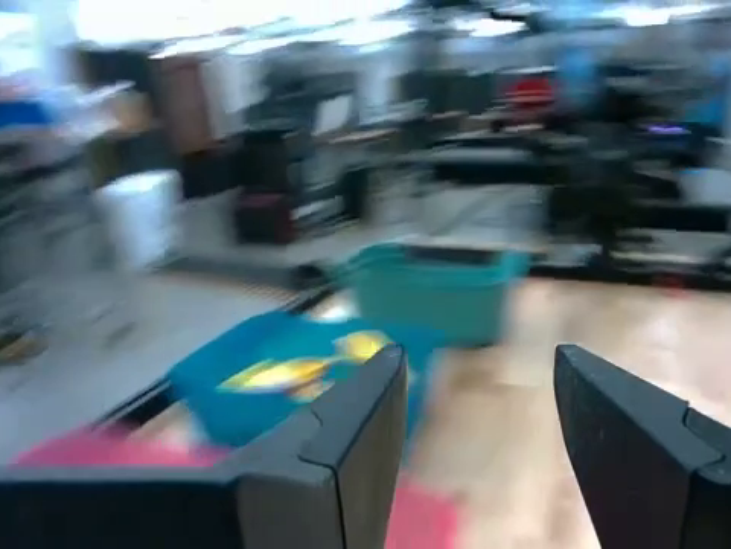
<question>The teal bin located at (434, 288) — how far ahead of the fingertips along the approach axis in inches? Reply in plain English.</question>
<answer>The teal bin located at (434, 288) is 15.1 in ahead.</answer>
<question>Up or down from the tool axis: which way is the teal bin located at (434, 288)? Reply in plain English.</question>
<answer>To aim directly at the teal bin located at (434, 288), the end effector must shift, in its own frame, down.</answer>
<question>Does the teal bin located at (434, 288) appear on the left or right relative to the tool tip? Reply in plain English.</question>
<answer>Left, no doubt.</answer>
